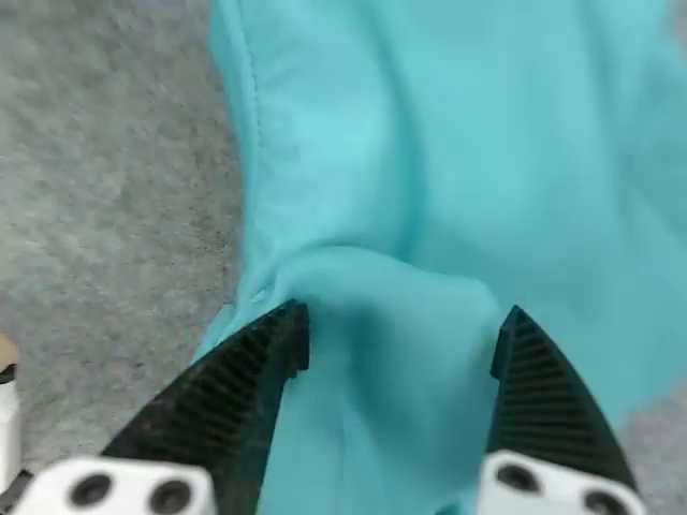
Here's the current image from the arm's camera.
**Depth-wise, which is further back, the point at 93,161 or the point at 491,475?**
The point at 93,161.

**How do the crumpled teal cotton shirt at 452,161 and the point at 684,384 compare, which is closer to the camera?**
The crumpled teal cotton shirt at 452,161.

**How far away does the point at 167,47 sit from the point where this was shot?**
0.14m.

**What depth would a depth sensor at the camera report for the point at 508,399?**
0.10m.

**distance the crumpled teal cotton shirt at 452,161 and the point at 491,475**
0.10m.

